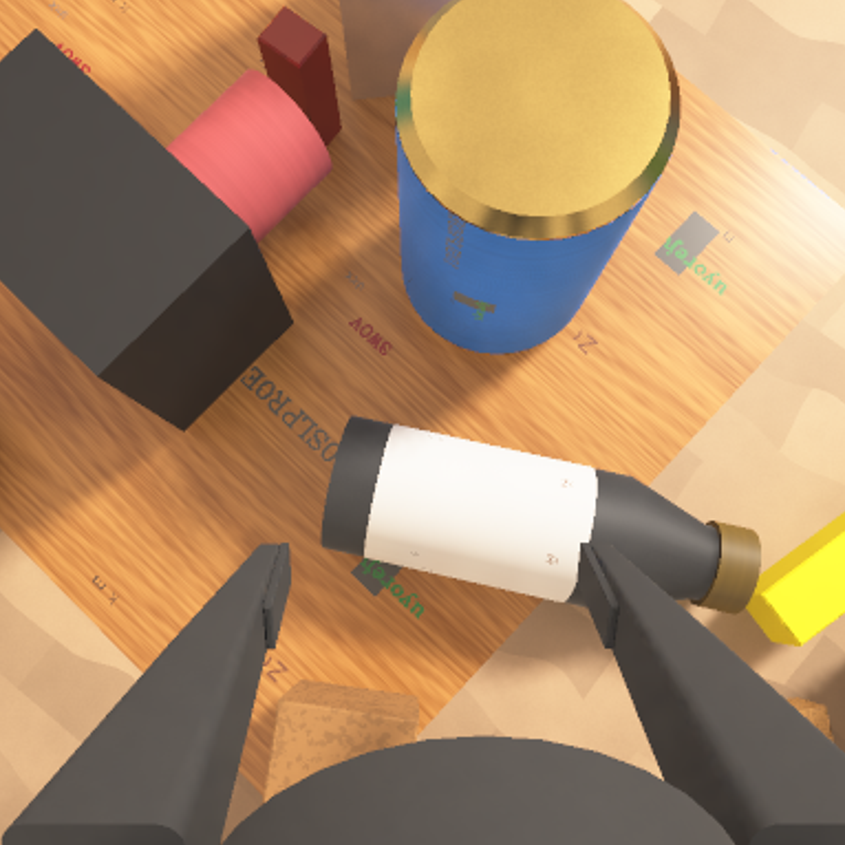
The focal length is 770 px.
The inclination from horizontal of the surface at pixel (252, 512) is 0°.
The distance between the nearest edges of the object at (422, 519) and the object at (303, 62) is 11.3 cm.
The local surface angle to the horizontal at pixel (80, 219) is 0°.
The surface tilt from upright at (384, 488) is 87°.
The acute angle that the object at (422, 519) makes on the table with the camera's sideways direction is 12°.
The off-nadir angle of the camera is 12°.
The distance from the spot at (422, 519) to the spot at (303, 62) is 15.8 cm.
